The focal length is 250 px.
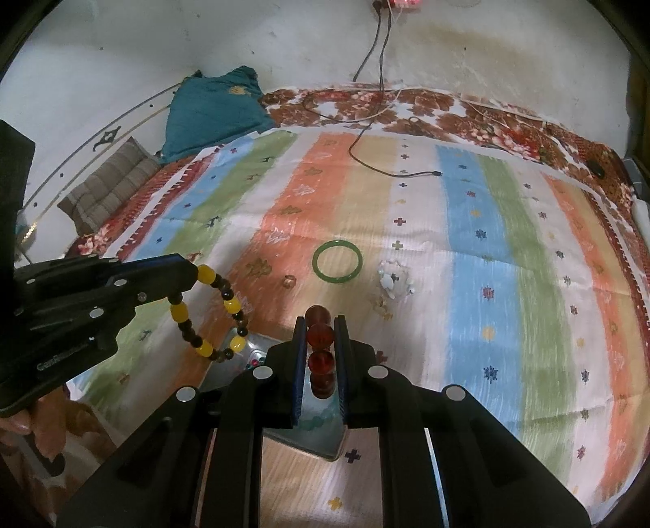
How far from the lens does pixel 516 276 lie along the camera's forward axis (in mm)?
297

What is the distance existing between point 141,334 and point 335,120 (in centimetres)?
75.7

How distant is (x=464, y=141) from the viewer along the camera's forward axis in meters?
0.57

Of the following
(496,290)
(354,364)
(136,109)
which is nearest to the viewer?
(354,364)

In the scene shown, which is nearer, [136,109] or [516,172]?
[516,172]

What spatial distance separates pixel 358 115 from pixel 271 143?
11.55 inches

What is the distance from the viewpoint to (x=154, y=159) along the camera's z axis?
2.169 feet

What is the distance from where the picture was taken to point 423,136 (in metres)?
0.59

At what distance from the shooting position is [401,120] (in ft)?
2.15

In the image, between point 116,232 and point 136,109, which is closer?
point 116,232

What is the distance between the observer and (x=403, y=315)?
292 mm

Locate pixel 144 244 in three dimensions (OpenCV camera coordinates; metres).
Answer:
(-0.387, -0.046, 0.437)

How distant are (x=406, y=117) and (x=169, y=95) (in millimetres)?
1006

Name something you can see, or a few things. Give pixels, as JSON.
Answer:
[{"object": "bracelet", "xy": [209, 312]}]

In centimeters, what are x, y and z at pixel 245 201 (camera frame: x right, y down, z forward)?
(-15.6, -12.9, 46.9)

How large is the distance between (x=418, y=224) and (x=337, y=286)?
0.566 feet

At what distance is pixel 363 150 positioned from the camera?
1.801 feet

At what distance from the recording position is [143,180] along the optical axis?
0.62 m
